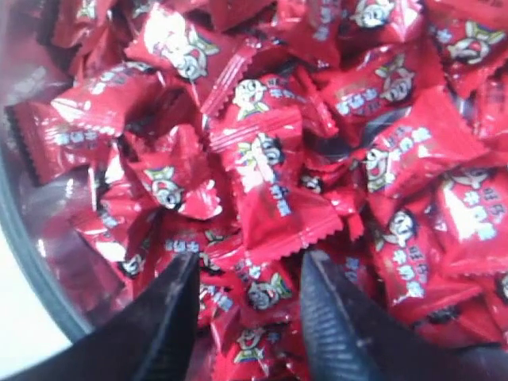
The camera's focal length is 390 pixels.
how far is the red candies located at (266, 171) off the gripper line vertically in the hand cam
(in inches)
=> You need 1.3 inches up.
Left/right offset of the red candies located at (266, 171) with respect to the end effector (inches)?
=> 0.2 inches right, roughly.
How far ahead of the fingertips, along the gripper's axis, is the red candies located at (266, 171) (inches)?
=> The red candies located at (266, 171) are 0.3 inches ahead.
